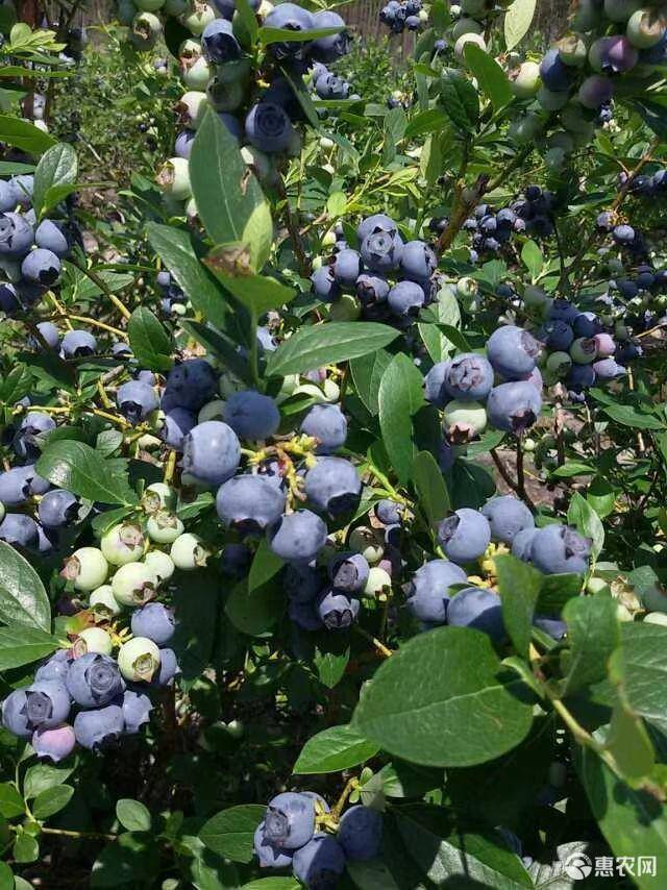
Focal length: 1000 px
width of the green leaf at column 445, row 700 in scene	30 mm
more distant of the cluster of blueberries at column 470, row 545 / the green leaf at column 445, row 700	The cluster of blueberries
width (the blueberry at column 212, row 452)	16 mm
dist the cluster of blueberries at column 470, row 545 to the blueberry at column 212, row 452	74 mm
